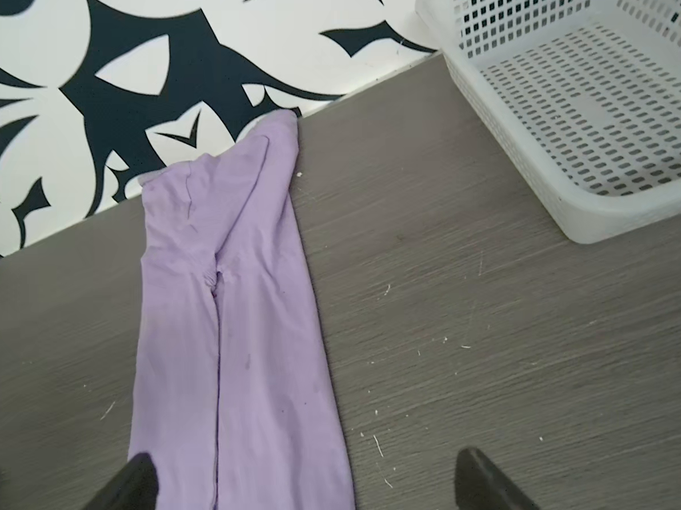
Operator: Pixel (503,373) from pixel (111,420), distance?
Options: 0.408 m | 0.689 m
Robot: 0.408 m
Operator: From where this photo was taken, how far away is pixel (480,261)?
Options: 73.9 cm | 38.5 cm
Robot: 38.5 cm
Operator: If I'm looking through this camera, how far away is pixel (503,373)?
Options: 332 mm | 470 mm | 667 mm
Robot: 332 mm
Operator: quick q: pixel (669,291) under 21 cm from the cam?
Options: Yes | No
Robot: No
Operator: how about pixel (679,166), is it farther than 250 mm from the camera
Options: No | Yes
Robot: Yes
